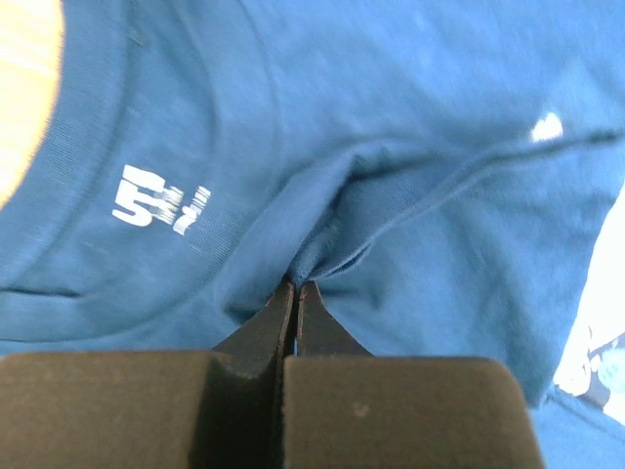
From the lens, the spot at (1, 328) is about seven inches away.
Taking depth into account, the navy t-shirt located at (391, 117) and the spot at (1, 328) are seven inches apart.
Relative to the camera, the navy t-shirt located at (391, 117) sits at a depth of six inches.
